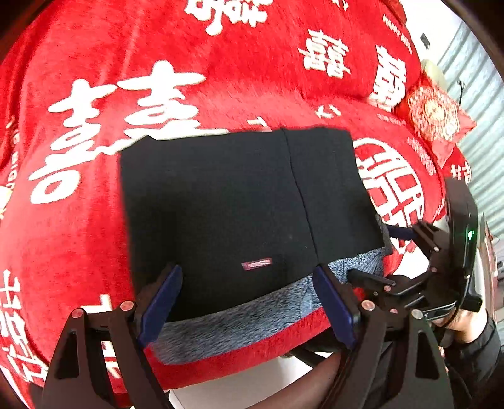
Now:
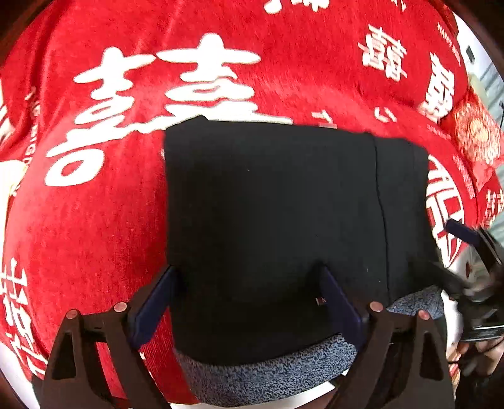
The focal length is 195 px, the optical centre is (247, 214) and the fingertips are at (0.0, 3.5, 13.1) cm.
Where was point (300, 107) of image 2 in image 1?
[237, 117]
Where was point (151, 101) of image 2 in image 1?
[113, 126]
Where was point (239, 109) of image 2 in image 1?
[184, 127]
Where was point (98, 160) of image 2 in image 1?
[75, 179]
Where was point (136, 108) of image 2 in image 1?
[102, 133]
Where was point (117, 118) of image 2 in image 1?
[87, 143]
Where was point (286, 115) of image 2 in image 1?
[223, 127]
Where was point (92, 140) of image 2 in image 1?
[68, 163]
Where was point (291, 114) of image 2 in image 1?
[228, 125]
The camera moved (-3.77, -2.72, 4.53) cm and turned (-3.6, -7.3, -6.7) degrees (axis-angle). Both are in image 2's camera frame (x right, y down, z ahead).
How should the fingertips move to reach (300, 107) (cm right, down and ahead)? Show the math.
Match in image 1: (237, 117)
Lens distortion: too large to triangulate
Estimated depth ≈ 25.8 cm
Right of the camera ≈ 8.1 cm
Down from the camera ≈ -16.4 cm
From the fingertips = (right, down, depth) − fingertips = (8.1, -16.4, 25.8) − (0.0, 3.5, 13.1) = (8.1, -19.9, 12.7) cm
Between the fingers? no
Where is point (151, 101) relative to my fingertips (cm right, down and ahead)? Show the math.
Match in image 1: (113, 126)
Lens distortion: too large to triangulate
Estimated depth ≈ 22.7 cm
Right of the camera ≈ -14.3 cm
Down from the camera ≈ -16.8 cm
From the fingertips = (right, down, depth) − fingertips = (-14.3, -16.8, 22.7) − (0.0, 3.5, 13.1) = (-14.3, -20.3, 9.6) cm
Between the fingers? no
